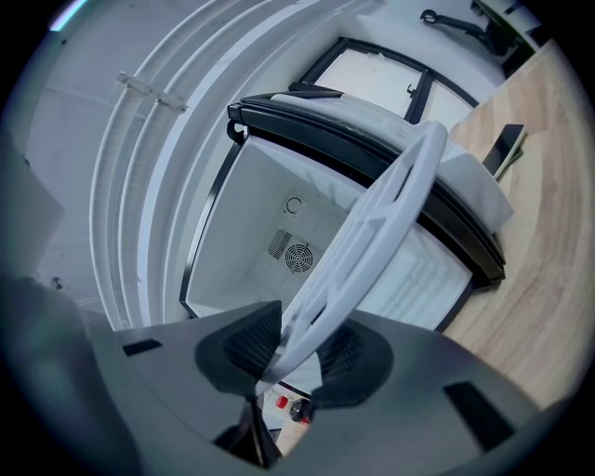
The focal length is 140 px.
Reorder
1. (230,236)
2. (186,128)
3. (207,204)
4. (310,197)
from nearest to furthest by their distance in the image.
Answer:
(207,204), (230,236), (310,197), (186,128)

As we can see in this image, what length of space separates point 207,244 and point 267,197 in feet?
0.554

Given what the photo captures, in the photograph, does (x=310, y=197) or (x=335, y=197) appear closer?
(x=335, y=197)

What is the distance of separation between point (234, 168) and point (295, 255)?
26.7cm

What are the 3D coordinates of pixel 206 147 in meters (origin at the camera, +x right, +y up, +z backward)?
(-0.544, 0.518, -0.677)

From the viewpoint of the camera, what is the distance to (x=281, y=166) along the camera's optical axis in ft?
0.795

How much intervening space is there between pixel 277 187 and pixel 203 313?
0.347 m

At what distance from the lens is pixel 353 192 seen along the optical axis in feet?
0.549

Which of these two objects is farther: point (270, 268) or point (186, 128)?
point (186, 128)

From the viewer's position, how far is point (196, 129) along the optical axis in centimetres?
65.0

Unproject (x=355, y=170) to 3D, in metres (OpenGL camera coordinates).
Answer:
(0.071, 0.078, -0.157)

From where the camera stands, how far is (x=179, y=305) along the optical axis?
103.6cm

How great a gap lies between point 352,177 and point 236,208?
21.0cm

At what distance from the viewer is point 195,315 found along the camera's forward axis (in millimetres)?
249

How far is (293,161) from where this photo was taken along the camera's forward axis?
0.599 ft

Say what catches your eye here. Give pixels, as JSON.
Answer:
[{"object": "shelf", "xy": [363, 260]}]

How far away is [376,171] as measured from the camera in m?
0.127

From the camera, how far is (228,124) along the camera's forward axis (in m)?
0.163
